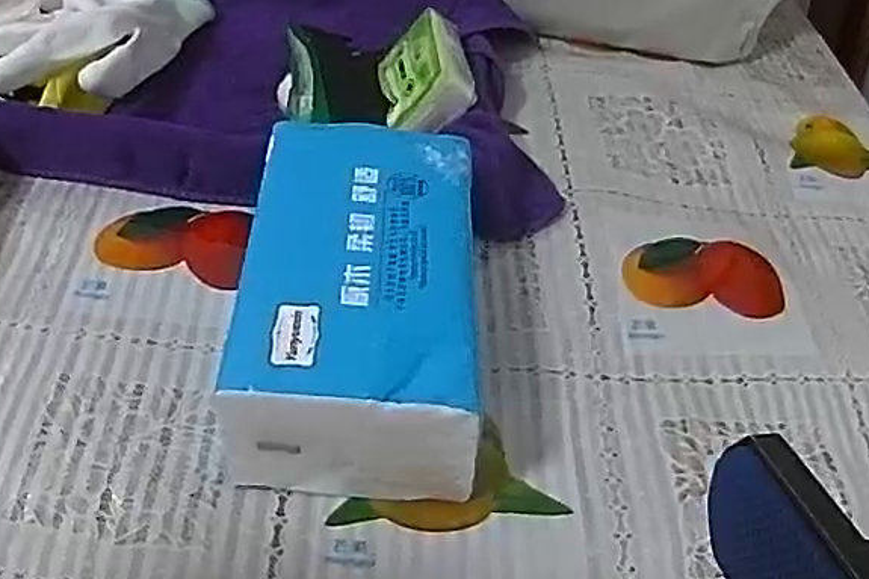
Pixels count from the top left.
which of the blue tissue pack at 351,357 and the purple towel at 191,132 does the camera see from farther away My answer is the purple towel.
How wide do my fingers need to spread to hold the blue tissue pack at 351,357? Approximately 3.3 inches.
Find the distance between the purple towel at 191,132 and the blue tissue pack at 351,357. That's roughly 6.9 inches.
